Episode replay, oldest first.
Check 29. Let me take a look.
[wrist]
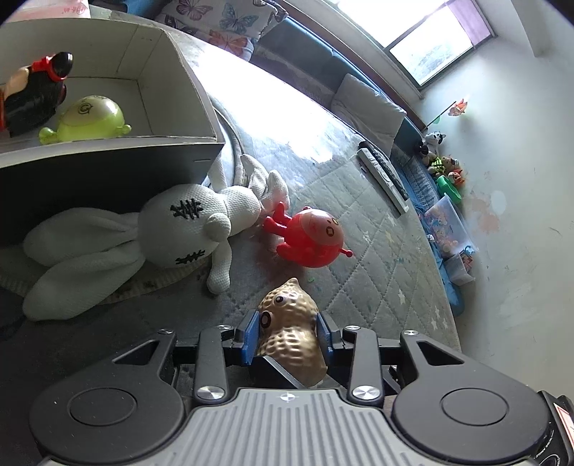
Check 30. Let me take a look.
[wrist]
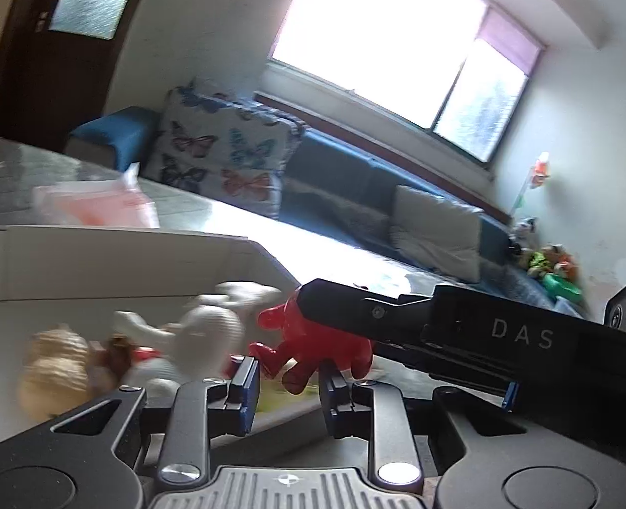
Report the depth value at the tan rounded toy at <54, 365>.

Approximately 17.6 centimetres.

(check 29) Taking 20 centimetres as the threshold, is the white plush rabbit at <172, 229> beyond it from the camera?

no

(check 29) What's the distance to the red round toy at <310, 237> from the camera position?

It's about 20.8 centimetres away.

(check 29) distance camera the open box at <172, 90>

It's about 17.5 centimetres away.

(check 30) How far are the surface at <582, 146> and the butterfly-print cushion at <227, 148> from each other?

240.4 centimetres

